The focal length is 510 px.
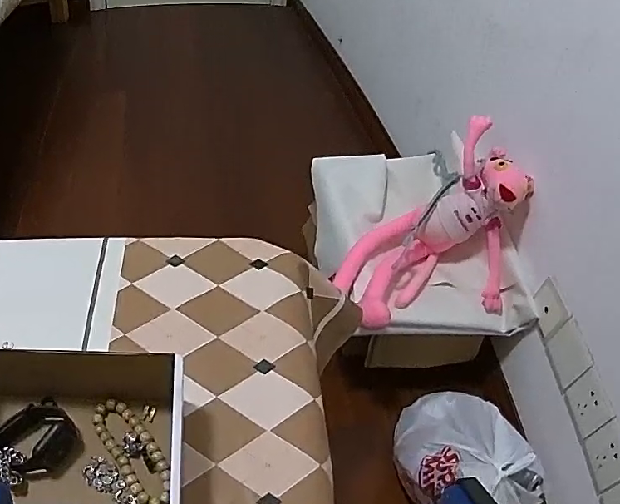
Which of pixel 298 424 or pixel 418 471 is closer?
pixel 298 424

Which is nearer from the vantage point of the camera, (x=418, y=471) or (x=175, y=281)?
(x=175, y=281)

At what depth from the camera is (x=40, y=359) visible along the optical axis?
0.33 metres

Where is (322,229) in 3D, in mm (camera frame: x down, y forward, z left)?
(-45, 999, -25)

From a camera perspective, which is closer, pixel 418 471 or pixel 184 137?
pixel 418 471

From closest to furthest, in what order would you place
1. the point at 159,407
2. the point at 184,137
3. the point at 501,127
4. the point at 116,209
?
the point at 159,407, the point at 501,127, the point at 116,209, the point at 184,137

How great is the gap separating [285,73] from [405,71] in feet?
2.12

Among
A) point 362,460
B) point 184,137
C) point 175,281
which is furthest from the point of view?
point 184,137

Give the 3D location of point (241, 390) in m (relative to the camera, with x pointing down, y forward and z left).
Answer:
(0.115, 0.415, 0.056)

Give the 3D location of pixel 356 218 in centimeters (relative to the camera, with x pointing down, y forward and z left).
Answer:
(-6.5, 97.5, -9.0)

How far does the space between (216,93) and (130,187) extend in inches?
21.77

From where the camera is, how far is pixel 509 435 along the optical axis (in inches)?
28.94

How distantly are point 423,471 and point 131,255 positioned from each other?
52.4 cm

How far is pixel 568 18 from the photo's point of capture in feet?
2.26

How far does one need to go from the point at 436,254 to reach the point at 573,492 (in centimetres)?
48.6

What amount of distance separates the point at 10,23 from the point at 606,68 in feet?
7.86

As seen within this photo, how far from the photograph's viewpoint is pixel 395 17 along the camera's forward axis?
1.31m

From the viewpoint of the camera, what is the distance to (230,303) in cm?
47.7

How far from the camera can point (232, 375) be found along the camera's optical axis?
42.4 centimetres

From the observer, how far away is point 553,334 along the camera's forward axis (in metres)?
0.79

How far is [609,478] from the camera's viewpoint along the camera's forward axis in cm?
61.6

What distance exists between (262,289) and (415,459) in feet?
1.43

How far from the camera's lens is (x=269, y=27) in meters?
2.15
